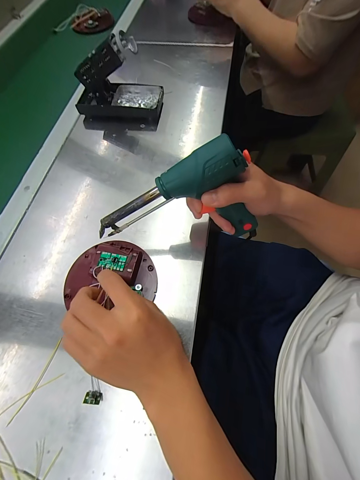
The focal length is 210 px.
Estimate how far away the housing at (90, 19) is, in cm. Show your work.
Edges: (71, 26), (113, 17)
Actual size ≈ 12.7 cm
Apparent size = √((113 - 71)² + (26 - 17)²) = 43 px
Distance = focal length · actual size / apparent size = 210 · 12.7 / 43 = 62.0 cm
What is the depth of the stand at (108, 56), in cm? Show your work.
Edges: (120, 30), (120, 129)
Actual size ≈ 18.6 cm
Apparent size = 129 - 30 = 99 px
Distance = focal length · actual size / apparent size = 210 · 18.6 / 99 = 39.5 cm
